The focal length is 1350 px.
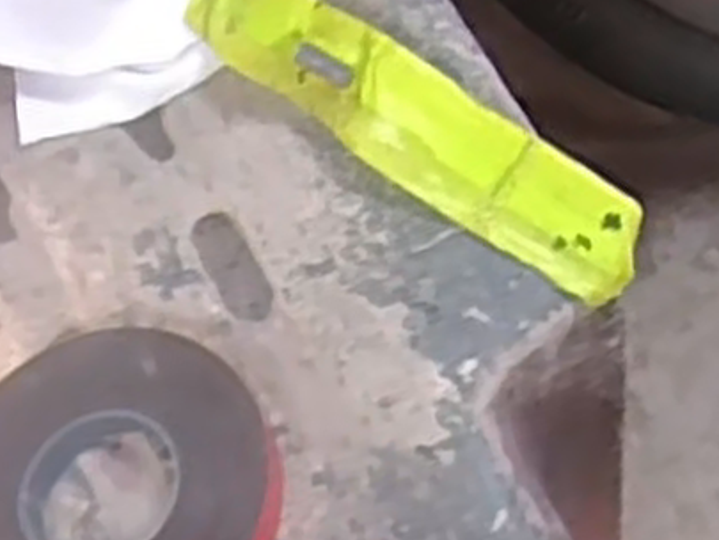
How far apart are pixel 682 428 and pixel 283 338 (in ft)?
1.427

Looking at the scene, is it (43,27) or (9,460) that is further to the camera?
(43,27)

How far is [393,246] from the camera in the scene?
34.8 centimetres

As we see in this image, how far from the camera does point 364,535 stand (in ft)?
1.053

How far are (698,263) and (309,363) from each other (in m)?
0.469

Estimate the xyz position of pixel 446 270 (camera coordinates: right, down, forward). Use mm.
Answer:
(22, 0, 341)

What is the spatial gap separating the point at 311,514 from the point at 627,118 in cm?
51.5

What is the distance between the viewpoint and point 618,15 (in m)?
0.640

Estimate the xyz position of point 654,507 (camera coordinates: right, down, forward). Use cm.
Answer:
(15.5, 12.5, 70.9)

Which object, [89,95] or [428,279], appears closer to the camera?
[428,279]

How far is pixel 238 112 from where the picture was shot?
0.376 m

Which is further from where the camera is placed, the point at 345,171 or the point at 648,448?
the point at 648,448

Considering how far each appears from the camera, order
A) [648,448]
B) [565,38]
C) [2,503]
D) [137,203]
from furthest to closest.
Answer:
1. [648,448]
2. [565,38]
3. [137,203]
4. [2,503]

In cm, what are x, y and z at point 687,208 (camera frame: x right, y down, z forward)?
(18.9, -3.5, 77.7)

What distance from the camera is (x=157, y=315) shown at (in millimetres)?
359

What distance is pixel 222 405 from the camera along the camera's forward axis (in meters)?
0.329

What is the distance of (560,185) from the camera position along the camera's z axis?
1.114 feet

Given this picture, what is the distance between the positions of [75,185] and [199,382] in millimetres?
81

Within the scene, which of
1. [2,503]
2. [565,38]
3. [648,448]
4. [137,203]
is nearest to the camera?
[2,503]

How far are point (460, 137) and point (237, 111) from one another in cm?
6.9

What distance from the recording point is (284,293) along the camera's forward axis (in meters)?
0.353

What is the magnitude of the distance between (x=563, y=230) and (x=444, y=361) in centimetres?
4.5

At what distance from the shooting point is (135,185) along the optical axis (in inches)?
14.86
